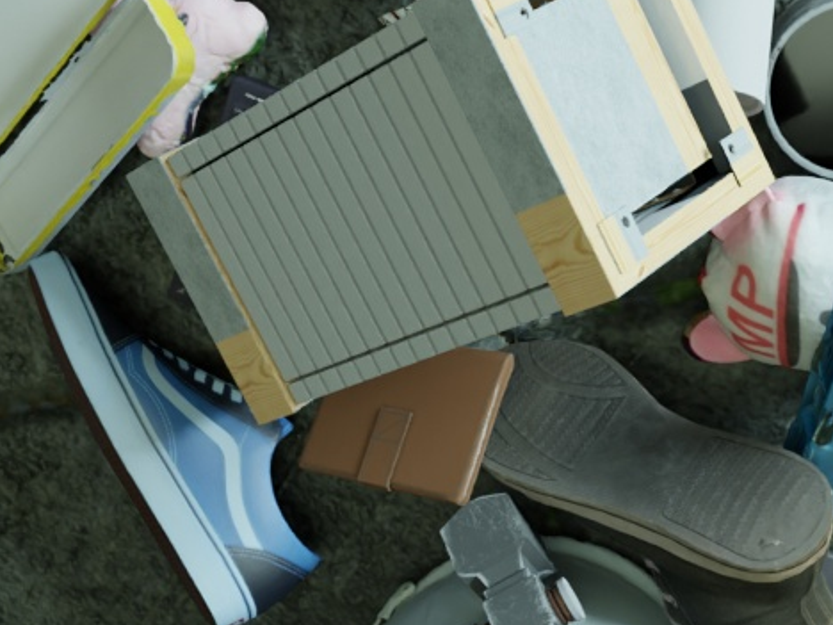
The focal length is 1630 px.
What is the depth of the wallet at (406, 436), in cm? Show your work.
Opposite edges: (310, 425), (493, 425)
Actual size across the view ≈ 10.1 cm
Apparent size = 493 - 310 = 183 px
Depth = focal length * actual size / apparent size = 1630 * 10.1 / 183 = 90.0 cm
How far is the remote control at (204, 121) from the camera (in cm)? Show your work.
Opposite edges: (255, 74), (168, 293)
Actual size across the view ≈ 13.4 cm
Apparent size = sqrt((255 - 168)^2 + (293 - 74)^2) = 236 px
Depth = focal length * actual size / apparent size = 1630 * 13.4 / 236 = 92.6 cm
